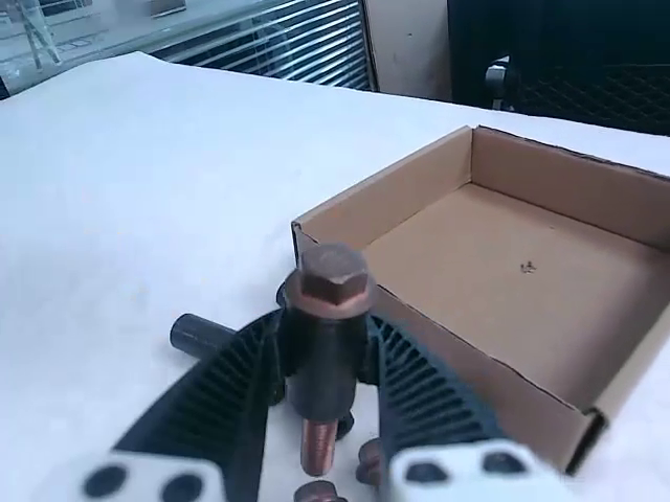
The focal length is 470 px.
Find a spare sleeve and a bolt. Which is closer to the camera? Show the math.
Spare sleeve: pixel (201, 335), depth ≈ 21.9 cm
Bolt: pixel (330, 274), depth ≈ 10.0 cm
Comparison: 10.0 < 21.9
Closer to the camera: bolt
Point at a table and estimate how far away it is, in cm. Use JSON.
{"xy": [127, 188], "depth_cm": 36.3}
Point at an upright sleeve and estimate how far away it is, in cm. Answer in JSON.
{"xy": [322, 366], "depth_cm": 11.1}
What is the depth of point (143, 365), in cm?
22.7
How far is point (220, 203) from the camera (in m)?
0.339
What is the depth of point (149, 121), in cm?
46.9
